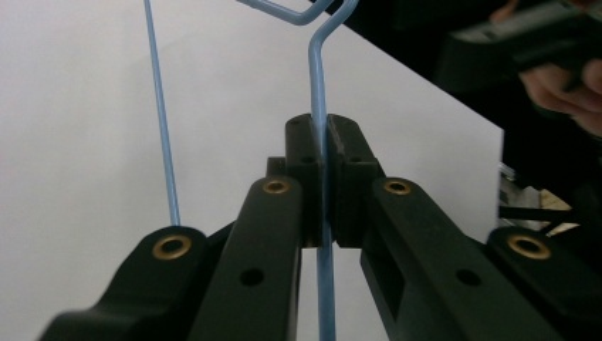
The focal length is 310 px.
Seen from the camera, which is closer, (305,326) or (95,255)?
(95,255)

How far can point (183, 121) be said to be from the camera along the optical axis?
25.9 cm

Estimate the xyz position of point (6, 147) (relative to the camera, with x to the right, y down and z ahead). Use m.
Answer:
(-0.190, -0.015, 0.197)

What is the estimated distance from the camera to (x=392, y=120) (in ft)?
1.222

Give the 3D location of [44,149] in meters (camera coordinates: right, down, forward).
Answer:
(-0.171, -0.014, 0.204)

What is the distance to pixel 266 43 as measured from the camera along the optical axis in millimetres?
368

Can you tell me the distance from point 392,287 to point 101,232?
18.6 centimetres

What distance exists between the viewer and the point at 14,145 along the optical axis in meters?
0.199

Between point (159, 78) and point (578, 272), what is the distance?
29.7 centimetres

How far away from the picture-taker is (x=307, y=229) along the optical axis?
3.57 inches

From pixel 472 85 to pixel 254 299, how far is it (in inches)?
4.10

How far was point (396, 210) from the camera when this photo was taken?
0.068 metres

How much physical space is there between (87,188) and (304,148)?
0.178m

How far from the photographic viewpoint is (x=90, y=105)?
23.5cm

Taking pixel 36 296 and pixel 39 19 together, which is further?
pixel 39 19

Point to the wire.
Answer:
(317, 85)

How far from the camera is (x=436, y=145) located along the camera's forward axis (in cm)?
37.7

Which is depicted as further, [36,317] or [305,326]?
[305,326]
